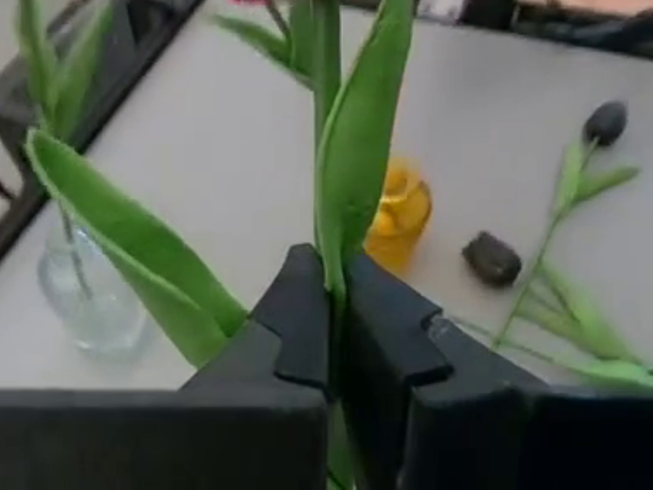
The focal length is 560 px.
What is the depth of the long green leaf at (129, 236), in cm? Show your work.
Real size ≈ 1.1 cm
Opposite edges: (108, 256), (152, 217)
Apparent size = √((152 - 108)² + (256 - 217)²) = 59 px
Depth = focal length × real size / apparent size = 560 × 1.1 / 59 = 10.4 cm
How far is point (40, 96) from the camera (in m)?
0.31
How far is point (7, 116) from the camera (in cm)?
103.8
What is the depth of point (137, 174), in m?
0.55
